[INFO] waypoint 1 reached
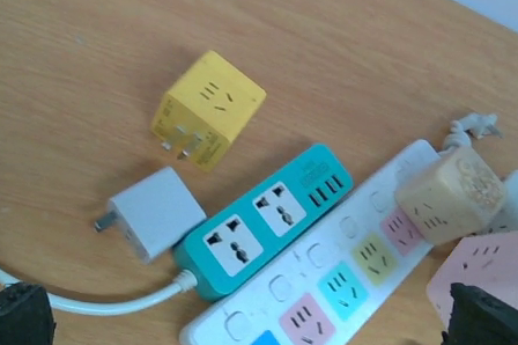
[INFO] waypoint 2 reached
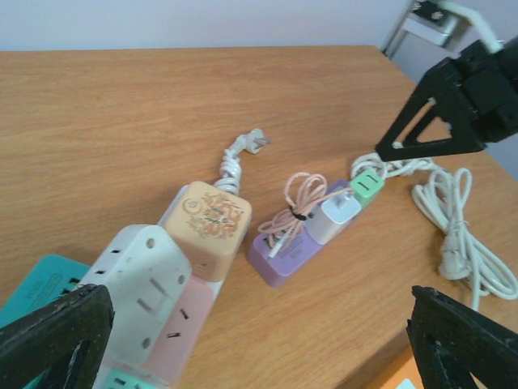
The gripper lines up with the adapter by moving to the left.
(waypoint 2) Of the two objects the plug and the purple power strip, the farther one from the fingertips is the plug.
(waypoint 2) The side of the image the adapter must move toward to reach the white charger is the right.
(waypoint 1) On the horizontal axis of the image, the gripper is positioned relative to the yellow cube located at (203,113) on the right.
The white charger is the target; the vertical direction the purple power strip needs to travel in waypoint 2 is up.
